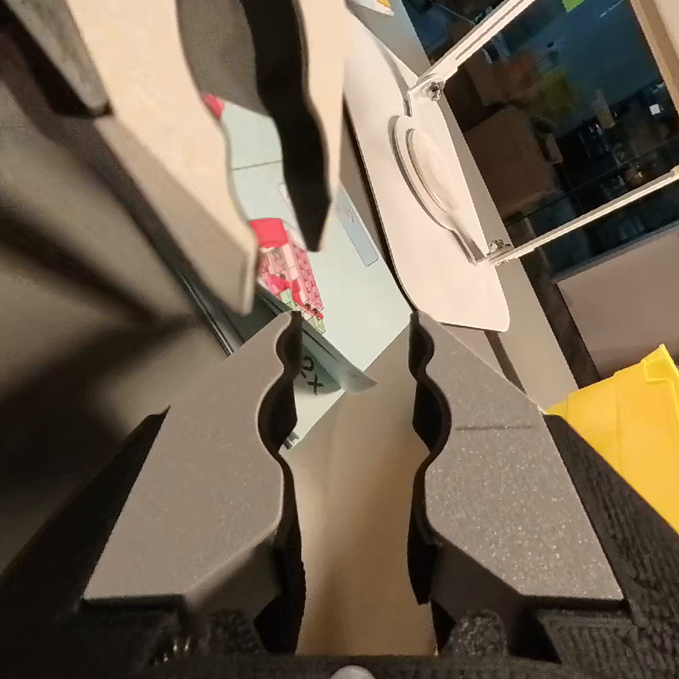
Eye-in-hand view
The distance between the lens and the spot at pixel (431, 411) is 103 millimetres.
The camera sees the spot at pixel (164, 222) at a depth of 106 millimetres.
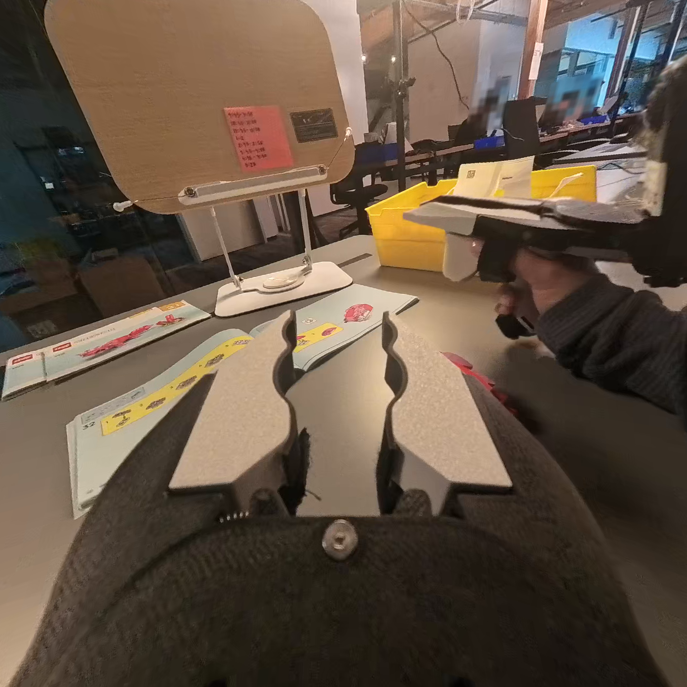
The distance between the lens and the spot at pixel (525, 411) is 212 millimetres.
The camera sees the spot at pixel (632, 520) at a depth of 146 millimetres.
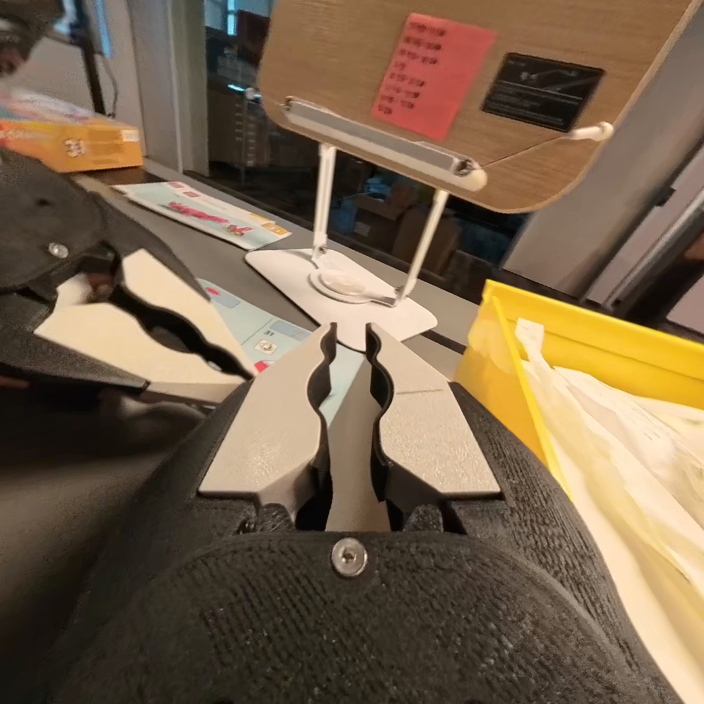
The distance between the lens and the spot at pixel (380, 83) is 268 millimetres.
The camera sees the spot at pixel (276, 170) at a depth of 3825 millimetres.
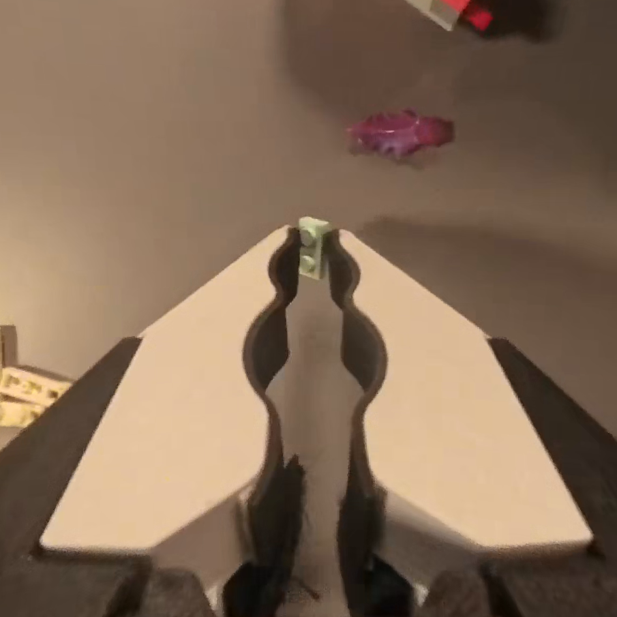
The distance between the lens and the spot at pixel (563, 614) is 58 millimetres.
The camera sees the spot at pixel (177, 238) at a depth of 174 millimetres.
